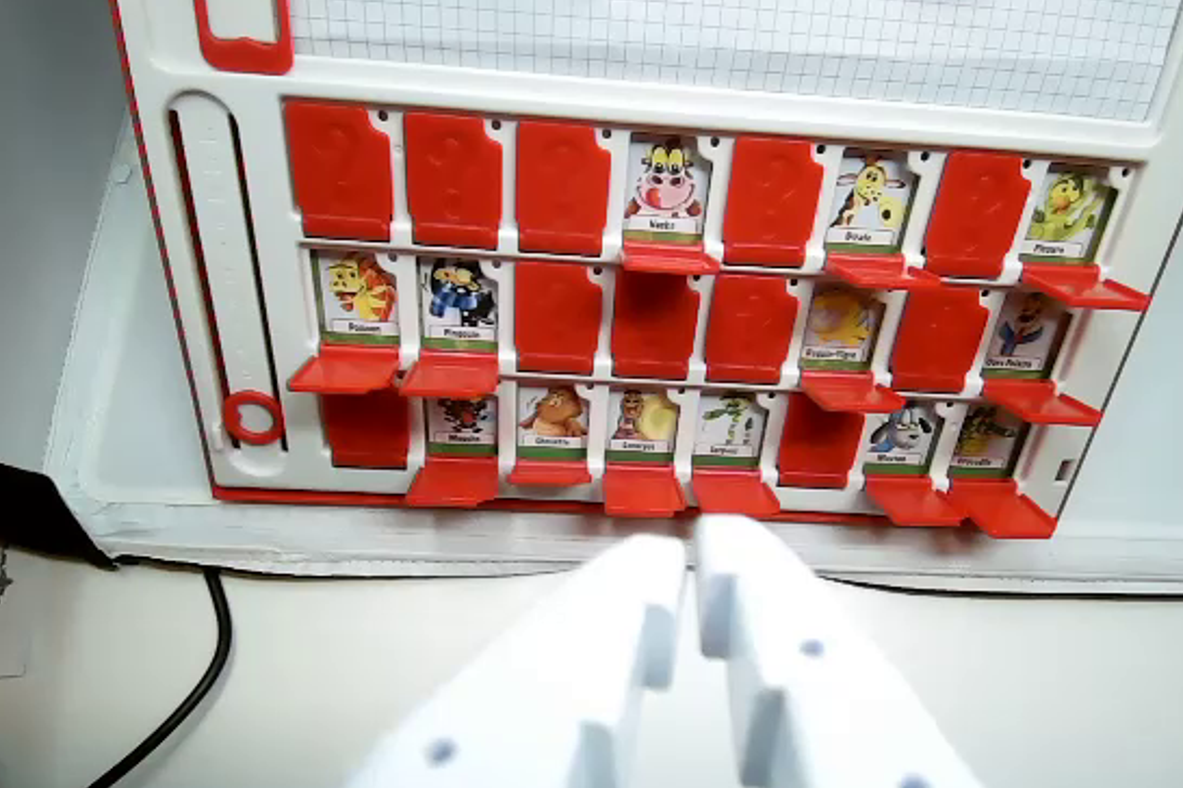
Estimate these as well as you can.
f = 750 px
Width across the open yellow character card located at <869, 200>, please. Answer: roughly 2.5 cm
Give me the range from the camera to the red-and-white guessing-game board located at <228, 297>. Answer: Somewhere near 23.3 cm.
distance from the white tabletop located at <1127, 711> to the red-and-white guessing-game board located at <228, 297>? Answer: The distance is about 35.6 cm.
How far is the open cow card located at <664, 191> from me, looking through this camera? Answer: Roughly 23.0 cm from the viewpoint.
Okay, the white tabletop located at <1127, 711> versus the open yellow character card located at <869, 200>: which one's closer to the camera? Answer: The open yellow character card, it seems.
